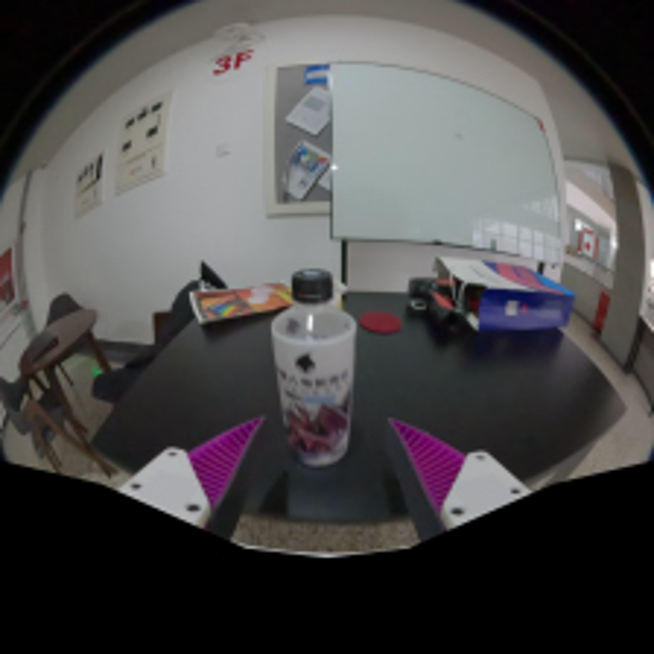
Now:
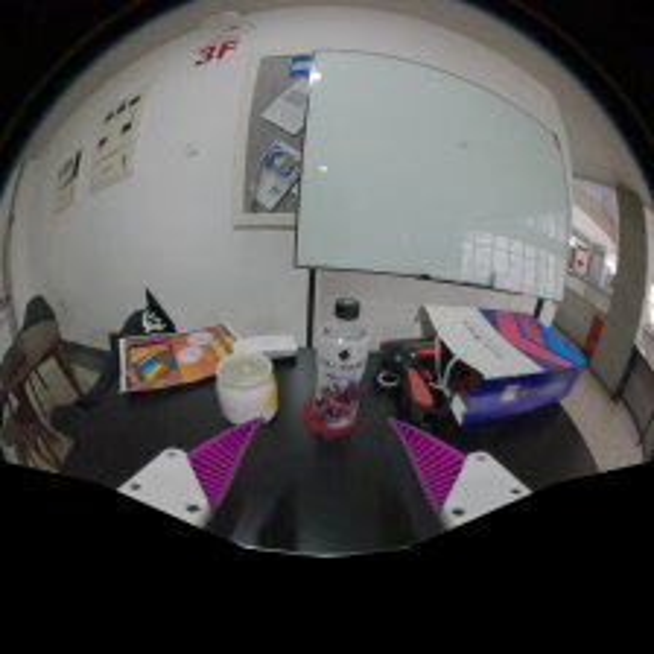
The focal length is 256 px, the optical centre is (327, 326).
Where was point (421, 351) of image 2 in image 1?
[440, 283]
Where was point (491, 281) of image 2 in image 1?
[493, 246]
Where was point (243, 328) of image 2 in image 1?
hidden
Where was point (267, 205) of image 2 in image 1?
[296, 196]
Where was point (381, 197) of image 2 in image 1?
[396, 181]
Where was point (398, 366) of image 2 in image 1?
[424, 293]
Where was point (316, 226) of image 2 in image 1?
[347, 206]
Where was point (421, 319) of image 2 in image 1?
[438, 269]
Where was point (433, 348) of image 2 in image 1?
[449, 282]
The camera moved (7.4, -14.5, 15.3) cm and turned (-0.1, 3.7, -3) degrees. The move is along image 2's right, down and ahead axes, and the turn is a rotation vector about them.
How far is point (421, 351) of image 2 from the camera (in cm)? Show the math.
Same point in image 1: (440, 283)
Lens distortion: too large to triangulate
Depth by eye ~ 45.9 cm
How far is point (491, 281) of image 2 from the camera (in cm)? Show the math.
Same point in image 1: (493, 246)
Lens distortion: too large to triangulate
Depth by eye ~ 77.2 cm
